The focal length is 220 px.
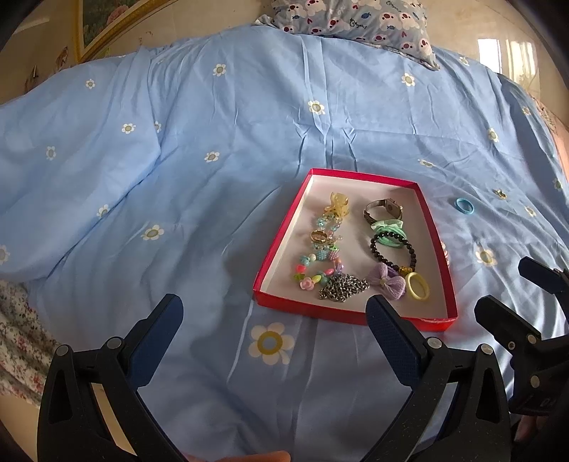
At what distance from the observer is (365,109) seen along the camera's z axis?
0.506 meters

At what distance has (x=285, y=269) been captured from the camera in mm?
258

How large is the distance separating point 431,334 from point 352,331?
8.7 centimetres

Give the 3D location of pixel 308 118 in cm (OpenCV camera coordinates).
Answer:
(9.1, -30.8, 52.6)

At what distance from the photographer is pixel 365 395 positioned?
13.4 cm

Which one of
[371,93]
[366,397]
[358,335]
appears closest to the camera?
[366,397]

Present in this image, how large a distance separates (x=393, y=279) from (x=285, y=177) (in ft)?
1.084

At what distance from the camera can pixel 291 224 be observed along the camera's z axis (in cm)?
30.9

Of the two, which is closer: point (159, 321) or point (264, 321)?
point (159, 321)

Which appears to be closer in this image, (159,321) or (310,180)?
(159,321)

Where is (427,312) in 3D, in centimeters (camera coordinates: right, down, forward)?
(16.2, 8.4, 18.0)

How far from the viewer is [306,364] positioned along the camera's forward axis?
171 mm

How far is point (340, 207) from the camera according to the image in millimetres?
307

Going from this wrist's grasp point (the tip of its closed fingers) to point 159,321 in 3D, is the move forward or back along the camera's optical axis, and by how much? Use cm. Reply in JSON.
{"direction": "back", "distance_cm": 5.3}

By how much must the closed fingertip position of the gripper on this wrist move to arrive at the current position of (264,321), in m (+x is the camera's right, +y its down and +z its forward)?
(-0.010, 0.057, 0.086)

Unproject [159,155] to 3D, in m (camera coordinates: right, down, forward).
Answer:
(-0.401, -0.271, 0.656)

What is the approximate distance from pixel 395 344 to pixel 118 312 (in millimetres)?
343

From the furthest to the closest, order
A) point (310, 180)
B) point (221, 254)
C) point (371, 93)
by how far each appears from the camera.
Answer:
point (371, 93) > point (310, 180) > point (221, 254)

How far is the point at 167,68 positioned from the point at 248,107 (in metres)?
0.395

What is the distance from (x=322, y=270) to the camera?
24.7cm

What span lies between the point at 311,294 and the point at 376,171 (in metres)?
0.328

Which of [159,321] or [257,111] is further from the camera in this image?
[257,111]

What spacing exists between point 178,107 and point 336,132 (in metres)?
0.525

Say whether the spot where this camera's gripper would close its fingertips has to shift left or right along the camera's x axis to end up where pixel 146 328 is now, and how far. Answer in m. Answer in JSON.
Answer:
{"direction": "left", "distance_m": 0.050}

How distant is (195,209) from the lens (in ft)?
1.373

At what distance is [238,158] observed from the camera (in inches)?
22.27

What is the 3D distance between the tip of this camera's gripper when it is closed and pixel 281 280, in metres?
0.118
